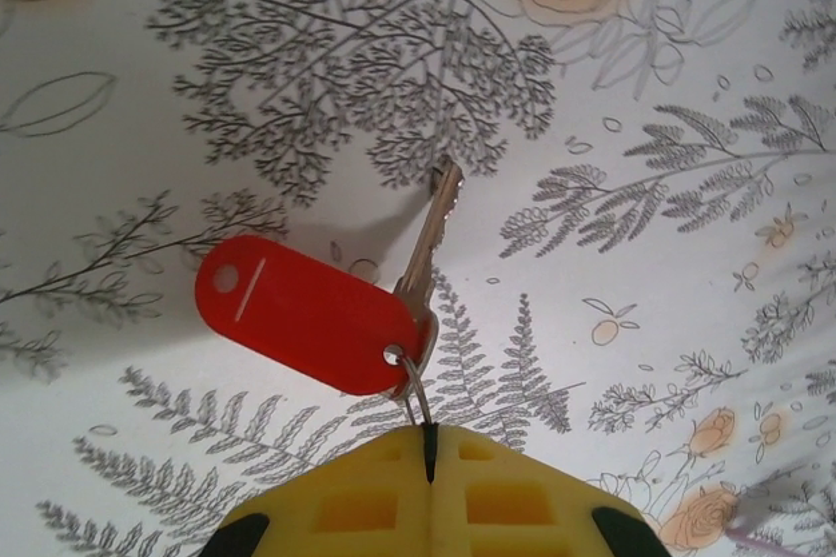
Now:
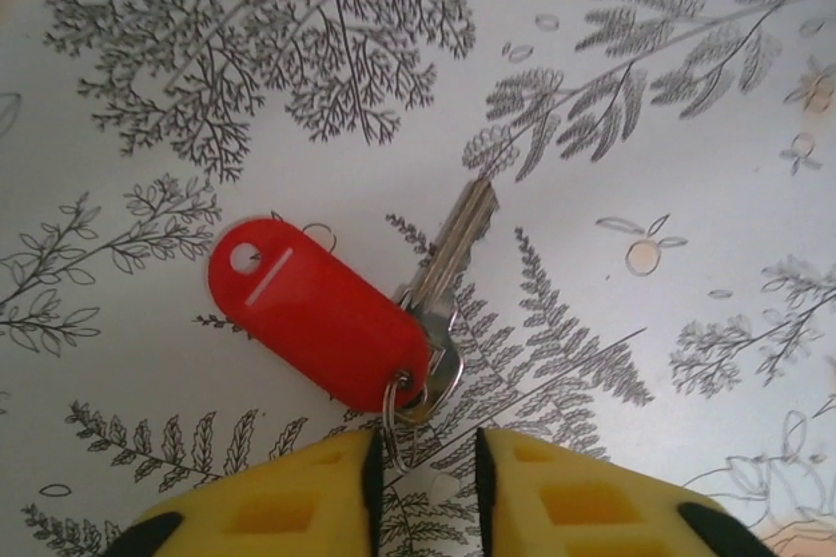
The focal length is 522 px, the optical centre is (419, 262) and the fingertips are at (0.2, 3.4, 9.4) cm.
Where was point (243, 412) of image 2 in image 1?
[270, 395]
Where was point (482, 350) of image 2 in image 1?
[465, 379]
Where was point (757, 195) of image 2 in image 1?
[703, 302]
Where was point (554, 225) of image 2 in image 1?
[552, 296]
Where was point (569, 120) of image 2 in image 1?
[595, 215]
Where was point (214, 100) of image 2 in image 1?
[304, 128]
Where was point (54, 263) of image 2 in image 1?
[126, 249]
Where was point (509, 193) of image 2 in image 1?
[528, 264]
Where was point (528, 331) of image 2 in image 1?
[503, 371]
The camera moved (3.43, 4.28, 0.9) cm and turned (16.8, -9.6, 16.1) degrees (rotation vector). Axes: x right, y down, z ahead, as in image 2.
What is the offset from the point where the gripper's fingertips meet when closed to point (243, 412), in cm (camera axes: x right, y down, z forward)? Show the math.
In image 1: (270, 395)
Lens distortion: small
With the camera's turn undone = (270, 395) rotated by (-16.8, 9.6, -16.1) degrees = (416, 598)
Disparity in y = 598 - 412 = 186 px
Pixels from centre = 598 - 262 = 336 px
Depth = (focal length × move down - pixels from centre × move ahead) / disparity = (522 × 4.28 - 336 × 0.9) / 186 = (2234.16 - 302.4) / 186 = 1931.76 / 186 = 10.4 cm
Right of the camera = (x - centre x) × depth / focal length = (243 - 419) × 10.4 / 522 = -3.5 cm
Down from the camera = (y - centre y) × depth / focal length = (412 - 262) × 10.4 / 522 = 3.0 cm
Offset = (right, down, depth) - fingertips = (-3.5, 3.0, 10.4) - (0.2, 3.4, 9.4) = (-3.7, -0.4, 1.0) cm
Between the fingers? maybe
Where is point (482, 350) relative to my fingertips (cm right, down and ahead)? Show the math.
In image 1: (465, 379)
Lens distortion: small
With the camera's turn undone = (465, 379) rotated by (-16.8, 9.6, -16.1) degrees = (625, 528)
Disparity in y = 528 - 350 = 178 px
Pixels from centre = 528 - 262 = 266 px
Depth = (focal length × move down - pixels from centre × move ahead) / disparity = (522 × 4.28 - 266 × 0.9) / 178 = (2234.16 - 239.4) / 178 = 1994.76 / 178 = 11.2 cm
Right of the camera = (x - centre x) × depth / focal length = (482 - 419) × 11.2 / 522 = 1.4 cm
Down from the camera = (y - centre y) × depth / focal length = (350 - 262) × 11.2 / 522 = 1.9 cm
Offset = (right, down, depth) - fingertips = (1.4, 1.9, 11.2) - (0.2, 3.4, 9.4) = (1.2, -1.5, 1.8) cm
Between the fingers? no
